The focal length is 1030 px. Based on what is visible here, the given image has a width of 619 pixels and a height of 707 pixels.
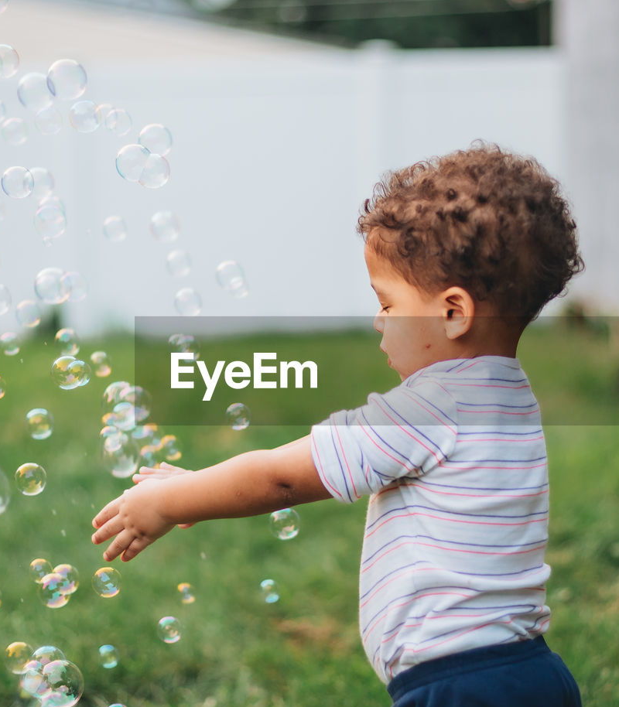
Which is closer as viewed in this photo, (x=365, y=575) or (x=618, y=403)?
(x=365, y=575)

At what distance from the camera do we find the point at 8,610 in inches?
115

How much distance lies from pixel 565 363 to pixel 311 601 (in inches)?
150

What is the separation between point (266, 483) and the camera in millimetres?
1320

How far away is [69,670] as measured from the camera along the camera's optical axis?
1.79 metres

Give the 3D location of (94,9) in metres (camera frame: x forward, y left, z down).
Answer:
(12.40, 2.61, -4.16)

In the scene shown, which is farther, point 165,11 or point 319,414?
point 165,11

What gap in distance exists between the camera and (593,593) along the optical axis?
3065 mm

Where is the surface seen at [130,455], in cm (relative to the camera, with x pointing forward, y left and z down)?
(210, 37, 21)

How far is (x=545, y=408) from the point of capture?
209 inches

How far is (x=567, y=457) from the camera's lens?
4.43m

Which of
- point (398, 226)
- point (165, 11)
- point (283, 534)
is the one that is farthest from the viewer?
point (165, 11)

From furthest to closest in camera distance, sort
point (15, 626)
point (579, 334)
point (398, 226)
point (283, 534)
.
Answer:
point (579, 334), point (15, 626), point (283, 534), point (398, 226)

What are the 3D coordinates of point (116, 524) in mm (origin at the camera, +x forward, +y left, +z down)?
(1394, 265, 235)

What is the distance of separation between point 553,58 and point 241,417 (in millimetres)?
8426

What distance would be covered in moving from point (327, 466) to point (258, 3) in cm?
1938

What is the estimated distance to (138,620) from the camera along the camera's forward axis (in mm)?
2856

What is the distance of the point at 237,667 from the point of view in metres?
2.62

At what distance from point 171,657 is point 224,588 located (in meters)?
0.52

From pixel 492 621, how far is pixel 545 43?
59.2 feet

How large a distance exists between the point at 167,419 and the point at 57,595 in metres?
3.64

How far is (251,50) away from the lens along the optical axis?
44.5 ft

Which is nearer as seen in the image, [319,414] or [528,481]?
[528,481]
